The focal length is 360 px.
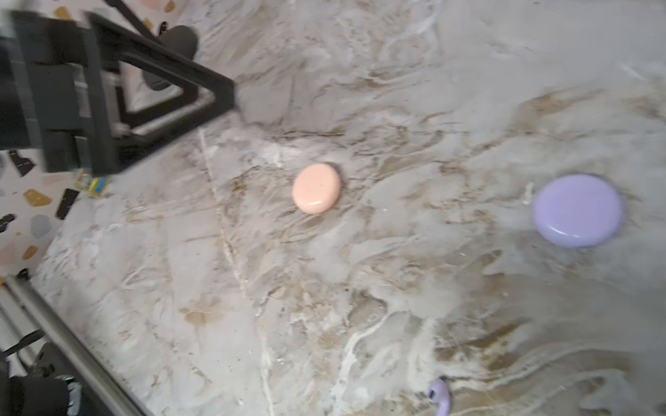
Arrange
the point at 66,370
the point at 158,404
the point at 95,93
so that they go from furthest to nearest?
the point at 66,370 → the point at 158,404 → the point at 95,93

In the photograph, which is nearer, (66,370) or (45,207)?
(66,370)

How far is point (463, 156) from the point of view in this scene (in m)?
0.327

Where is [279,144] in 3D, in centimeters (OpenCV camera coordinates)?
(-6.5, -6.8, 42.2)

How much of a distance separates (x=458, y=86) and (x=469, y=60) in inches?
1.14

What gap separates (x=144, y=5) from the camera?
0.664 meters

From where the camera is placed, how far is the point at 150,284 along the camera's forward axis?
0.410 meters

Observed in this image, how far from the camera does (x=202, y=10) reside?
0.628 metres

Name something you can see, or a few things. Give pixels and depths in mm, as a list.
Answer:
- marble table [348,311]: 305 mm

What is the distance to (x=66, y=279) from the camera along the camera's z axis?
0.483 meters

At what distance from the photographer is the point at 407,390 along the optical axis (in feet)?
0.861

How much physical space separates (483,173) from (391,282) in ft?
0.373

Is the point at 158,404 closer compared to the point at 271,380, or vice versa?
the point at 271,380

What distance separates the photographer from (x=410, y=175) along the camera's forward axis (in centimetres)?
33.8

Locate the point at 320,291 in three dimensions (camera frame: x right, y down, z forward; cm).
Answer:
(-1.3, 7.2, 32.3)

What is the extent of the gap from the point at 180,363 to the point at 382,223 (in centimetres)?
24.6

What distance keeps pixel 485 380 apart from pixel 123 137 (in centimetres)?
27.0

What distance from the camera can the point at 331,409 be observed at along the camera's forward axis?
10.85 inches
